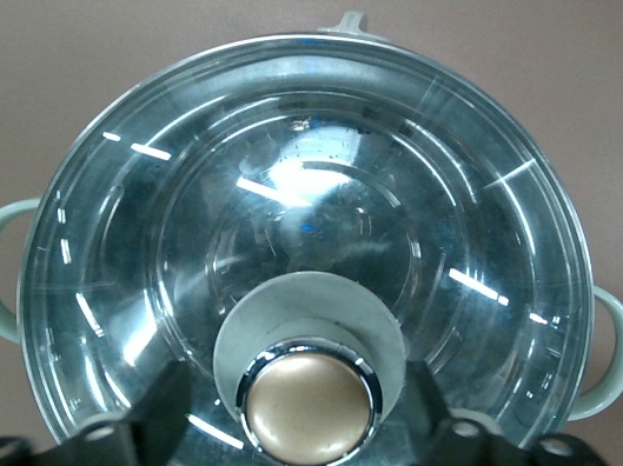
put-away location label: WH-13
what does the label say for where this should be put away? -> the label says WH-13.
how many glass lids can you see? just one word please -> one
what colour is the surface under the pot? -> it's a brownish, dusty mauve colour.
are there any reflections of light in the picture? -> yes, there are lots of bright white reflections on the glass.
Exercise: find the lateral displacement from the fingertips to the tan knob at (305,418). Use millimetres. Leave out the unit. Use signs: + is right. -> 4
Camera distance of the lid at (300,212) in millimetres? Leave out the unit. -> 226
